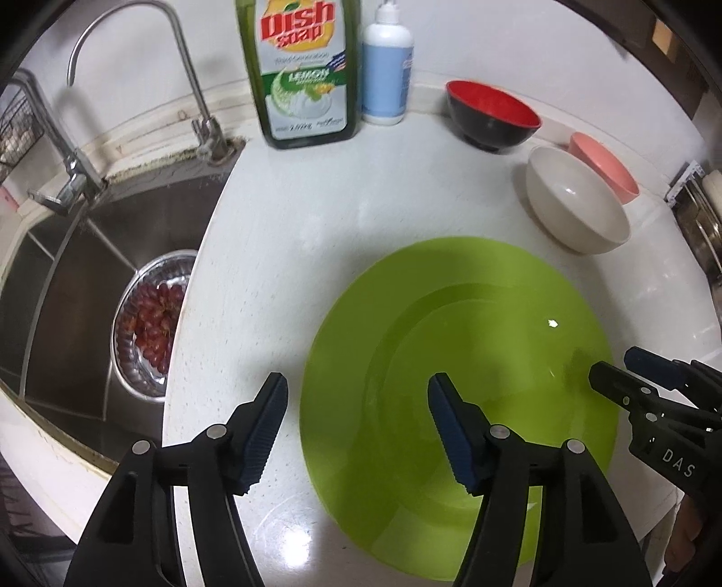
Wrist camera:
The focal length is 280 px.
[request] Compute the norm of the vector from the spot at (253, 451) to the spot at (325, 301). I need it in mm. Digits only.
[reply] 114
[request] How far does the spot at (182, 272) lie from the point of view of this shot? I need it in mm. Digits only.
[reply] 366
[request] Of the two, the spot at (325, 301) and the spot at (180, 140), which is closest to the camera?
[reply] spot at (325, 301)
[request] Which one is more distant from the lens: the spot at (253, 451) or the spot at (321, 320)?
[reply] spot at (321, 320)
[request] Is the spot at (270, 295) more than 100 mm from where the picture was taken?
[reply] yep
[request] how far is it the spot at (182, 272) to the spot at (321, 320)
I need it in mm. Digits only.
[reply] 322
